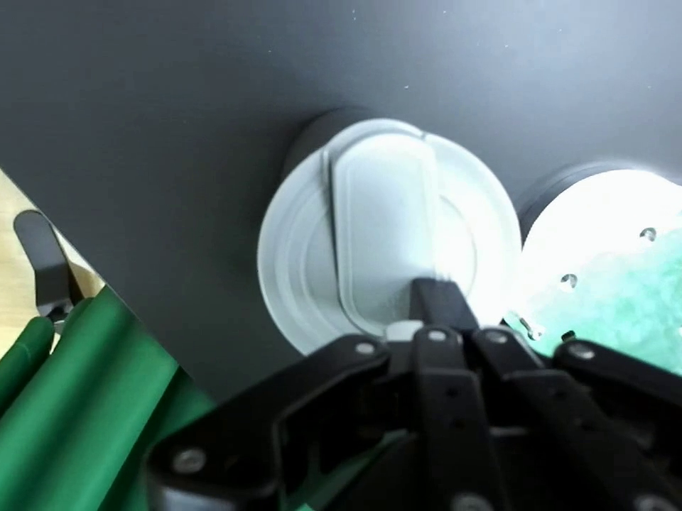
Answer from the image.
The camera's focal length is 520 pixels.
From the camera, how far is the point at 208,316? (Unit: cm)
43.7 centimeters
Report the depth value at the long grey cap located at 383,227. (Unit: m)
0.172 meters
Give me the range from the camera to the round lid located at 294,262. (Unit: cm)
17.9 centimeters
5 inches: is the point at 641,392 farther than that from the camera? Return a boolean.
False
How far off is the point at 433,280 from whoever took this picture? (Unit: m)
0.167 meters
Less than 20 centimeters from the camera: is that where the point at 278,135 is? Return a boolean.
False
